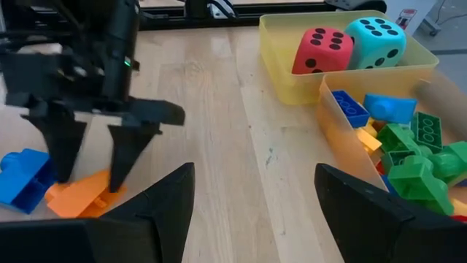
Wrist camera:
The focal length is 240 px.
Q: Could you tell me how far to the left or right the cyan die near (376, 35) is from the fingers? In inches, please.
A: 8.4 inches right
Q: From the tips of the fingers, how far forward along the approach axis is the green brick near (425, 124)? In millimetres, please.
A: Around 223 millimetres
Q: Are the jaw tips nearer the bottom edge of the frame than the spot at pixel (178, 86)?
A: Yes
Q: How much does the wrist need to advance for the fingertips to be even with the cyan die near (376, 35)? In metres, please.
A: Around 0.307 metres
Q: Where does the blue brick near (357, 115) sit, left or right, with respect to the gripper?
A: Right
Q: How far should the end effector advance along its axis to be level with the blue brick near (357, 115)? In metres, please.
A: Around 0.199 metres
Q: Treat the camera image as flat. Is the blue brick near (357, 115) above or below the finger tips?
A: Above
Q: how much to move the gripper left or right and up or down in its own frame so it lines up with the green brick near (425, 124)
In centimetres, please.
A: 26.1 centimetres right, 5.1 centimetres down
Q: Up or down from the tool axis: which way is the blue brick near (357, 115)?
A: Down
